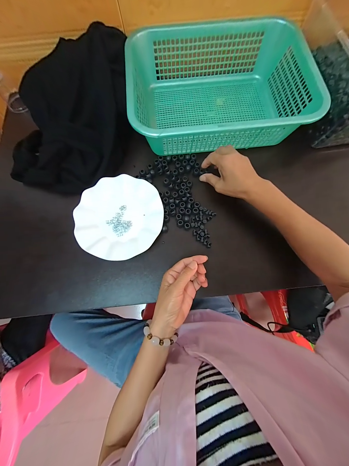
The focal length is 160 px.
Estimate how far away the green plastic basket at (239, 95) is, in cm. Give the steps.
Edges: (126, 109), (329, 92)
Actual span ≈ 48.2 cm
Span in pixels = √((329 - 126)² + (109 - 92)²) = 204 px
Depth = focal length × actual span / span in pixels = 160 × 48.2 / 204 = 37.8 cm
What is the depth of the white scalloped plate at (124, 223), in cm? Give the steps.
Edges: (72, 216), (163, 216)
Actual span ≈ 19.9 cm
Span in pixels = 163 - 72 = 91 px
Depth = focal length × actual span / span in pixels = 160 × 19.9 / 91 = 35.0 cm
